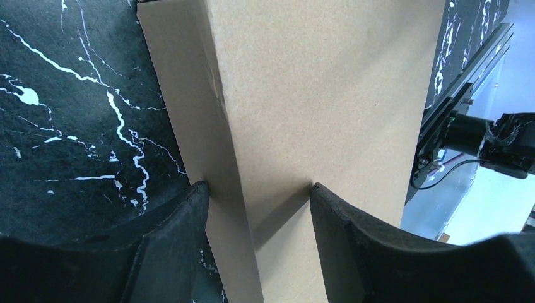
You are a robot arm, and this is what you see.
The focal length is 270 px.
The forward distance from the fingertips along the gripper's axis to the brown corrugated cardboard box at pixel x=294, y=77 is 2 centimetres.
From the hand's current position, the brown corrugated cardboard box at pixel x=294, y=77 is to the right.
